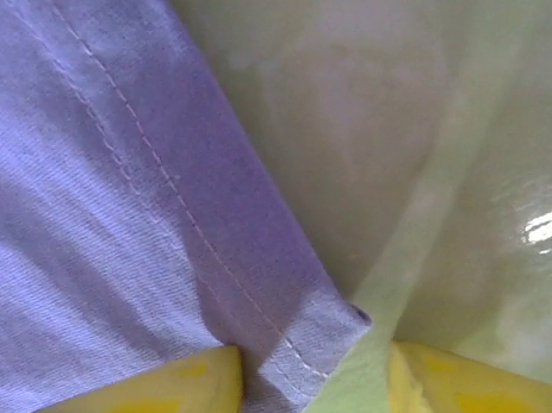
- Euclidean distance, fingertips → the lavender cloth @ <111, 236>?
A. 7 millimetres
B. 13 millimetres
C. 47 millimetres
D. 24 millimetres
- C
